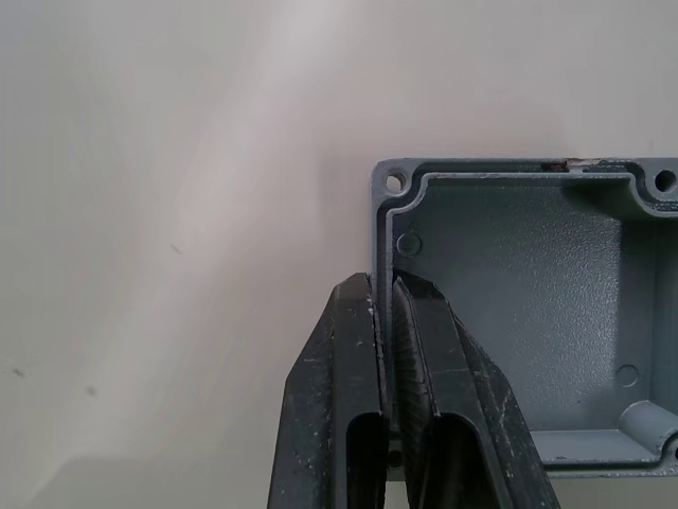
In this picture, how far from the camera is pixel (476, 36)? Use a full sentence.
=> Pixel (476, 36) is at a depth of 104 millimetres.
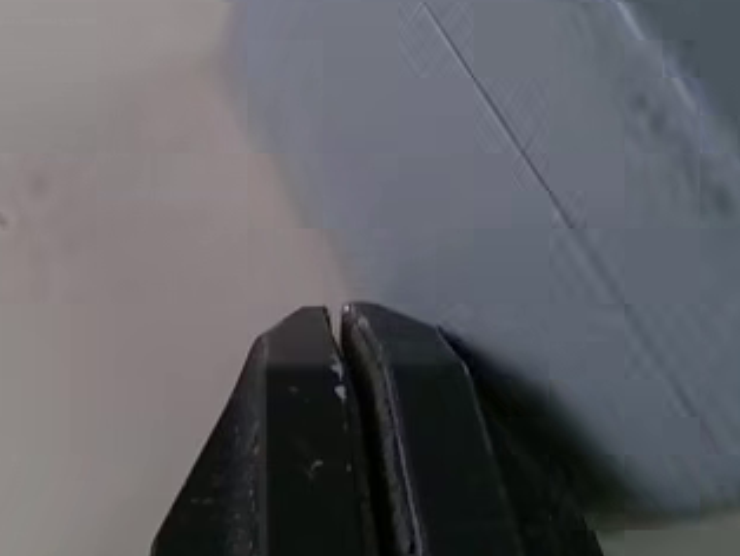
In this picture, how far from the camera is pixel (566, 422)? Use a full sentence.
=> Pixel (566, 422) is at a depth of 75 millimetres.
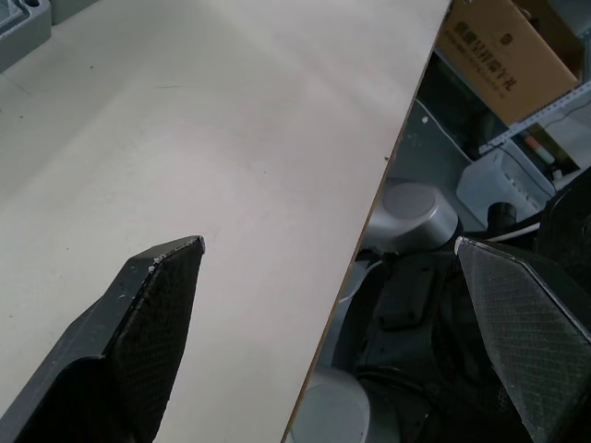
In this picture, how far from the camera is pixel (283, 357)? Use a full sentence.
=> Pixel (283, 357) is at a depth of 134 millimetres.
